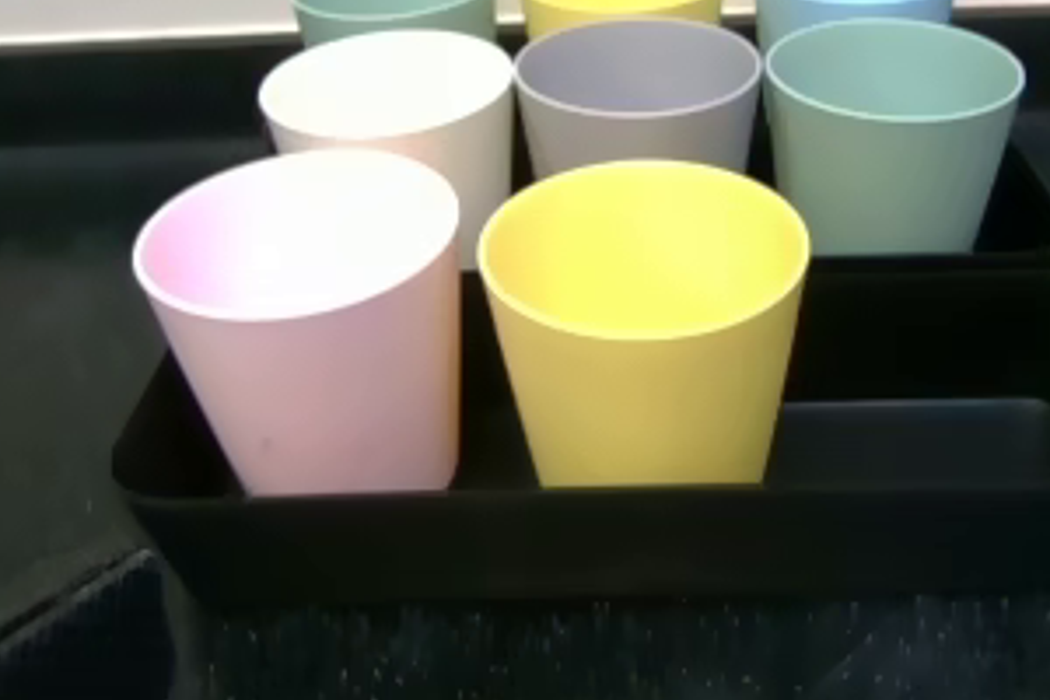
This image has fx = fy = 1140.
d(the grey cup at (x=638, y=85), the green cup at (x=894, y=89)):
0.08 meters.
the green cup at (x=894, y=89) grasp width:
0.07 meters.
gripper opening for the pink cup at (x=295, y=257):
0.07 meters.
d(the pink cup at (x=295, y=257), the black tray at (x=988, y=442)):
0.20 meters.
